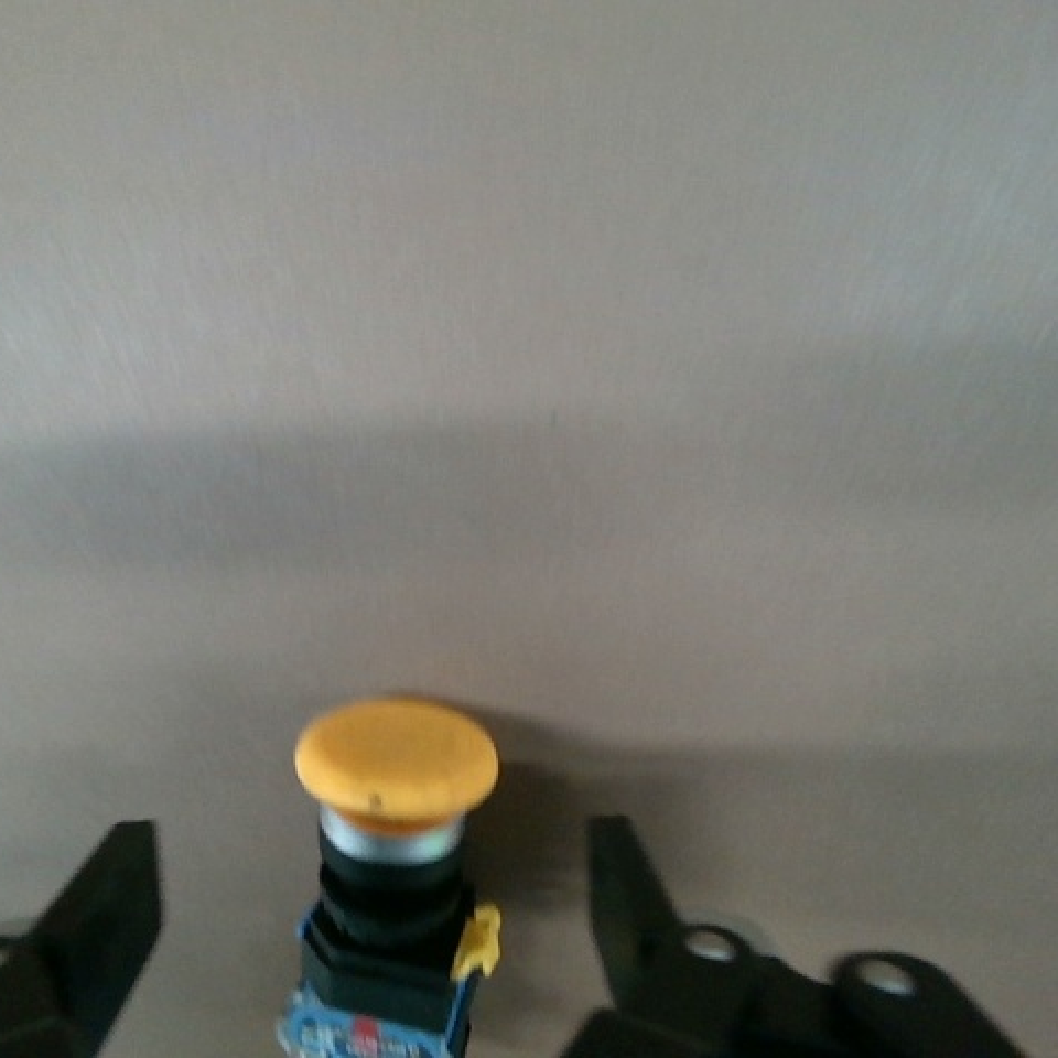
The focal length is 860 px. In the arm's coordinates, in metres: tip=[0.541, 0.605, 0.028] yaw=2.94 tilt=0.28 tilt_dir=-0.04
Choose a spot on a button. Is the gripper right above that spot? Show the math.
Button: at (393, 851)
Where the gripper would land: (374, 842)
Offset right in the picture: about 0.008 m
Offset up in the picture: about 0.006 m
Picture right, in the arm's axes = (cos(yaw), sin(yaw)) = (cos(2.94), sin(2.94)) = (-0.980, 0.200)
Picture up, in the arm's axes = (-sin(yaw), cos(yaw)) = (-0.200, -0.980)
Move = offset right * picture right + offset up * picture up = 0.008 * (-0.980, 0.200) + 0.006 * (-0.200, -0.980) = (-0.009, -0.004) m
New position = tip + move = (0.541, 0.605) + (-0.009, -0.004) = (0.532, 0.601) m
Distance to move = sqrt((-0.009)^2 + (-0.004)^2) = 0.010 m
Lined up (within 0.02 m)? 0.010 < 0.02, so yes
